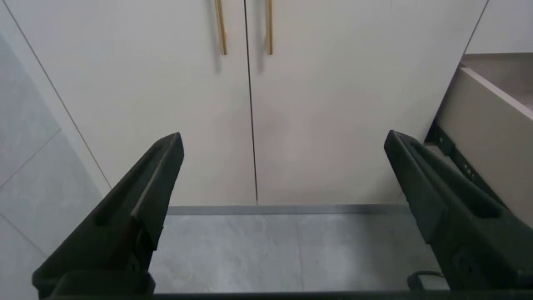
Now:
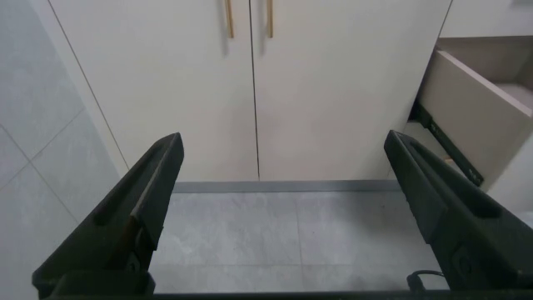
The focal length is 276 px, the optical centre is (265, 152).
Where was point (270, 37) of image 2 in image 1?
[269, 53]
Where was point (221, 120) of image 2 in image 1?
[214, 143]
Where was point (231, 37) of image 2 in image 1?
[224, 54]
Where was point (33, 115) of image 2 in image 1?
out of view
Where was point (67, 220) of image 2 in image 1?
[38, 259]
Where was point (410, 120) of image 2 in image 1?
[427, 141]
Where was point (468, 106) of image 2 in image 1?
[502, 136]
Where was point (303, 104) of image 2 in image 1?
[307, 126]
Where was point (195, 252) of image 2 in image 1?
[186, 284]
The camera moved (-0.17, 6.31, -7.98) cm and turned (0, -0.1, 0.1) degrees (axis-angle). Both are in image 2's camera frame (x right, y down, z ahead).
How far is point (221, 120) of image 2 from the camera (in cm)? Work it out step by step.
Same point in image 1: (214, 143)
Lens distortion: small
Corrected for the turn = (214, 143) rotated by (0, 0.1, -0.1) degrees = (214, 143)
Disparity in y = 143 - 120 = 23 px
Pixels from centre = 143 - 152 = -9 px
Depth = (focal length × move down - pixels from centre × move ahead) / disparity = (276 × 6.31 - (-9) × (-7.98)) / 23 = (1741.56 - 71.82) / 23 = 1669.74 / 23 = 72.6 cm
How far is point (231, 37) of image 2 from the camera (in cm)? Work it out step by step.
Same point in image 1: (224, 54)
Lens distortion: small
Corrected for the turn = (224, 54) rotated by (0, 0.1, -0.1) degrees = (224, 54)
Disparity in y = 54 - 37 = 17 px
Pixels from centre = 54 - 152 = -98 px
Depth = (focal length × move down - pixels from centre × move ahead) / disparity = (276 × 6.31 - (-98) × (-7.98)) / 17 = (1741.56 - 782.04) / 17 = 959.52 / 17 = 56.4 cm
